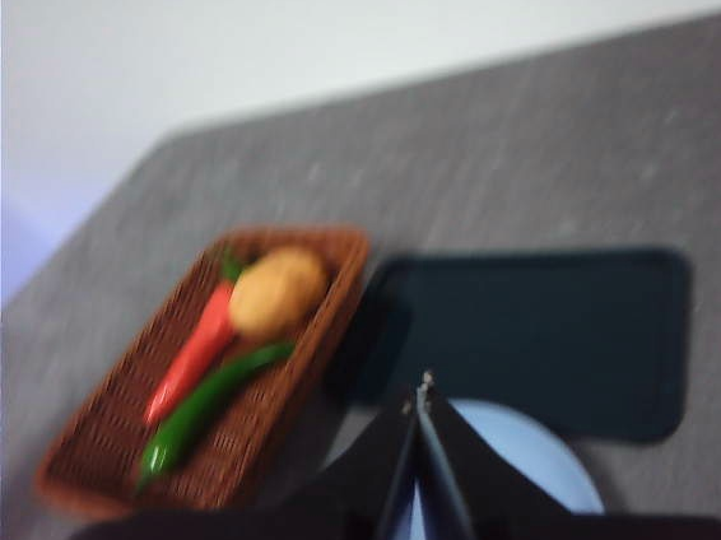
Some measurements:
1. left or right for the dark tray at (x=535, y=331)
right
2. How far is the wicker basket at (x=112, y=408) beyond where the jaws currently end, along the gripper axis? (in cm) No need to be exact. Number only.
30
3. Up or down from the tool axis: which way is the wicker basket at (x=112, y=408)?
down
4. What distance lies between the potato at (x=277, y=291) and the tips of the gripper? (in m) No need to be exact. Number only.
0.37
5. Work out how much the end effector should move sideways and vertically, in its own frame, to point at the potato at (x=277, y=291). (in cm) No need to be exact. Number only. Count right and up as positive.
[-12, -10]
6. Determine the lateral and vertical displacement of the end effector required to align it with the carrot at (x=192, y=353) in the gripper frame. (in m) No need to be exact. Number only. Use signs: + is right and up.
[-0.20, -0.16]
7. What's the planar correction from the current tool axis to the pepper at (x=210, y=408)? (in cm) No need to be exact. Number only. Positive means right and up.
[-17, -19]
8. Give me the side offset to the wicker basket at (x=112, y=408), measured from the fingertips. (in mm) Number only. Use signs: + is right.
-255
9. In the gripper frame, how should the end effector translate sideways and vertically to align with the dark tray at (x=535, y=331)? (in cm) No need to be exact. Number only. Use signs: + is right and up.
[9, -11]
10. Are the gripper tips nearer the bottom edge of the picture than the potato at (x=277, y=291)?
yes
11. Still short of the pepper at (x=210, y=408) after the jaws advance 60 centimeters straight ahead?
no
